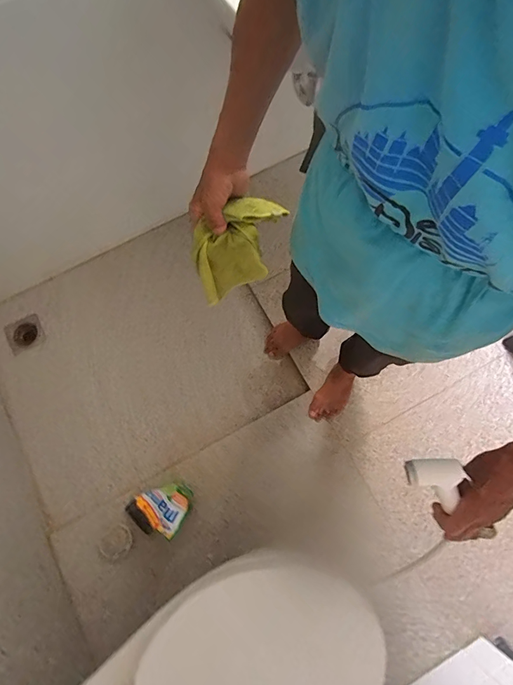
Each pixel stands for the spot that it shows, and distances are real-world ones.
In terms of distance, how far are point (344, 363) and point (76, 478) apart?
895mm

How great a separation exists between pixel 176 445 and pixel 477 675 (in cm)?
97.3

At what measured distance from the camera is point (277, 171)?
147.9 centimetres

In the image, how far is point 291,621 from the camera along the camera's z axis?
0.724 meters

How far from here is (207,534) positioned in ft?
3.666

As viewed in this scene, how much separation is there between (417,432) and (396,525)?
0.279 meters

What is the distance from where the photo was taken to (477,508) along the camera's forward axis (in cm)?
48.0

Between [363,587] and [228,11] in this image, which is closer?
[228,11]

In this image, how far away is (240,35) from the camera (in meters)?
0.437

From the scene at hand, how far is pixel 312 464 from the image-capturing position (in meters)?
1.172

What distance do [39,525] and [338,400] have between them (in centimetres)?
94.8

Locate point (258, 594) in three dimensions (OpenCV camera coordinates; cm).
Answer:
(0.3, 48.6, 74.0)

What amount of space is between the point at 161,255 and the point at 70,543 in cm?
95.4

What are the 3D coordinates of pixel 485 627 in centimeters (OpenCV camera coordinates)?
(62.6, 77.9, 104.9)

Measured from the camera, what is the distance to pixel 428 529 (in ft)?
3.629

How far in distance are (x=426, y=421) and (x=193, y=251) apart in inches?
37.75

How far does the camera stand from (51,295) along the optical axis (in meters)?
1.363

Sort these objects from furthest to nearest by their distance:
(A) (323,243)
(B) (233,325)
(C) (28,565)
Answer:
(B) (233,325) → (C) (28,565) → (A) (323,243)

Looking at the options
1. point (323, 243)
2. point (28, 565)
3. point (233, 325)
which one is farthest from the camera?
point (233, 325)

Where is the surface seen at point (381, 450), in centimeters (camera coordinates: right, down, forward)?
(38.4, 33.1, 118.0)

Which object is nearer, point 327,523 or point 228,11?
point 228,11

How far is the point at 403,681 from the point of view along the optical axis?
3.293ft

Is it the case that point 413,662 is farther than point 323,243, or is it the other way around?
point 413,662
